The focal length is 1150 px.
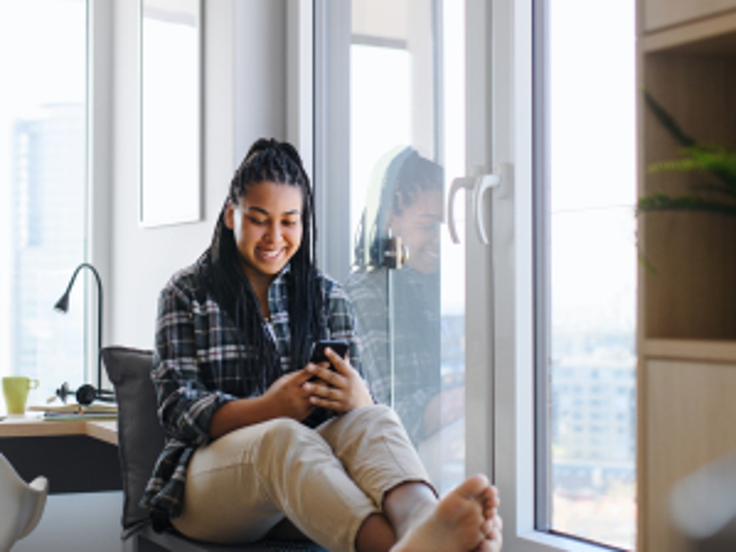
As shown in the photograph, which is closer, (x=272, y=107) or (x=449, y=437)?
(x=449, y=437)

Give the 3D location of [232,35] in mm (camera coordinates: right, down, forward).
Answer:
(-344, -608, 2923)

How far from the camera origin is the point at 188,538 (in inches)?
92.8

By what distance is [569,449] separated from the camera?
1954 millimetres

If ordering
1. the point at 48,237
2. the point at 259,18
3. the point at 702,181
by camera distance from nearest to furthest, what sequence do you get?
the point at 702,181 < the point at 259,18 < the point at 48,237

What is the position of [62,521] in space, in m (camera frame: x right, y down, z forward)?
(-0.88, 0.71, 3.30)

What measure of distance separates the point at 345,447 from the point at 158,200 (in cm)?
156

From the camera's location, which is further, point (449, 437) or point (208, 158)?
point (208, 158)

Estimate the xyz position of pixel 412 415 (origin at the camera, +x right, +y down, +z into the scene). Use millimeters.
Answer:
(93, 294, 2436)

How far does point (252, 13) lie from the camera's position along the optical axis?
9.66 feet

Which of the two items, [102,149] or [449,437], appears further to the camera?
[102,149]

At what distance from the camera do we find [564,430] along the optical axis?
6.45ft

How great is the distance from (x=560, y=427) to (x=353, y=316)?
663mm

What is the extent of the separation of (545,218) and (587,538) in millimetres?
549

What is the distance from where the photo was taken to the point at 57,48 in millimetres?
3848

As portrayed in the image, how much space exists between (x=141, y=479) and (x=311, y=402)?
57cm

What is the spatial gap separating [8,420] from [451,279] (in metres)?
1.44

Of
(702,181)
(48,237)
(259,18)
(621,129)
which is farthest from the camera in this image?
(48,237)

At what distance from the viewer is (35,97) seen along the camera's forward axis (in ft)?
12.6

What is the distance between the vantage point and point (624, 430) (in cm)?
182

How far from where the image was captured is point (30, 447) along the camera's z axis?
126 inches

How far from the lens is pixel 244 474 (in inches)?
82.6

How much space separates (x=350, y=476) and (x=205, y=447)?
0.37 meters
